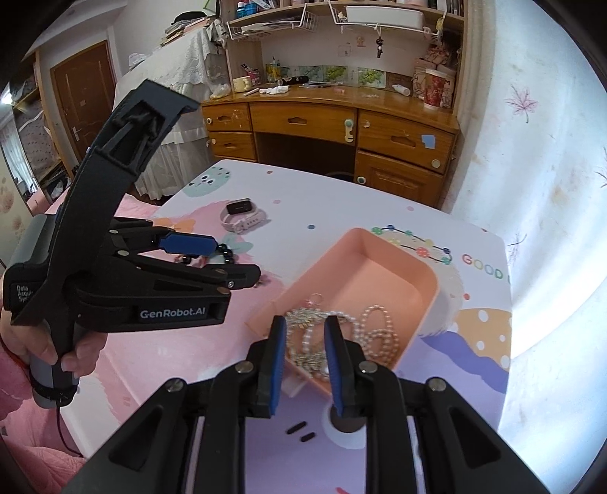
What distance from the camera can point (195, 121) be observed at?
1.035 metres

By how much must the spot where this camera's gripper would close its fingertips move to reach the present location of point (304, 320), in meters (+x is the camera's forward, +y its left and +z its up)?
(0.114, 0.002, -0.026)

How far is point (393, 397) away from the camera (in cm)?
6.0

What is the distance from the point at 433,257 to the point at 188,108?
1.098 ft

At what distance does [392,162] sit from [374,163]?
2.77 inches

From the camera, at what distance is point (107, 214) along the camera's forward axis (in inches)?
2.53

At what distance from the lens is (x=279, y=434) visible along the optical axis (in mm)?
177

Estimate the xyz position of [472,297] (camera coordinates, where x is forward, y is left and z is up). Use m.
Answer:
(0.254, -0.230, -0.049)

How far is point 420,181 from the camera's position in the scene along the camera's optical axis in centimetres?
72.9

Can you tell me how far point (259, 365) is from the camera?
0.081 m

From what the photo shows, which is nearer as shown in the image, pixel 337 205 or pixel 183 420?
pixel 183 420

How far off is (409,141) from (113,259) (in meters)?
0.819

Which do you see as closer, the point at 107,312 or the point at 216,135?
the point at 107,312

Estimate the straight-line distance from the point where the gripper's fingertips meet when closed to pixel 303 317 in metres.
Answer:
0.119

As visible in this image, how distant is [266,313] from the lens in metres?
0.220

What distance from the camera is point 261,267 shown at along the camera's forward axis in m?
0.306

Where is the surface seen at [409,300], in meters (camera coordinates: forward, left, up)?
(0.260, -0.128, -0.047)

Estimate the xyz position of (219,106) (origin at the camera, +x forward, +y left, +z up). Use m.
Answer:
(0.885, 0.414, 0.753)

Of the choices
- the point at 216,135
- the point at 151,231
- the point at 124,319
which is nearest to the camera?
the point at 124,319

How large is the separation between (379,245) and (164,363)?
30.2 centimetres

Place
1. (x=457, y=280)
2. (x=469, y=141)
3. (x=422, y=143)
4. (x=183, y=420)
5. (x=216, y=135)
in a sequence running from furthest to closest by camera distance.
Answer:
(x=216, y=135), (x=422, y=143), (x=469, y=141), (x=457, y=280), (x=183, y=420)

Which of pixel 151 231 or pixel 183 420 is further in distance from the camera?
pixel 151 231

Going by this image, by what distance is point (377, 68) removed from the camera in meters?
0.852

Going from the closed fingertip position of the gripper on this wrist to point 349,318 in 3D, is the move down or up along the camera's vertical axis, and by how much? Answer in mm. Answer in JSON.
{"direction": "down", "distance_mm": 26}

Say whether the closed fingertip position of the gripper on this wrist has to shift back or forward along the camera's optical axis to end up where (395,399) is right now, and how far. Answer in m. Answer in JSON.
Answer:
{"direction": "back", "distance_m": 0.070}

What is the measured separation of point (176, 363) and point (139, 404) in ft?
0.262

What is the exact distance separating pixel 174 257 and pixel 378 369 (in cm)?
34.7
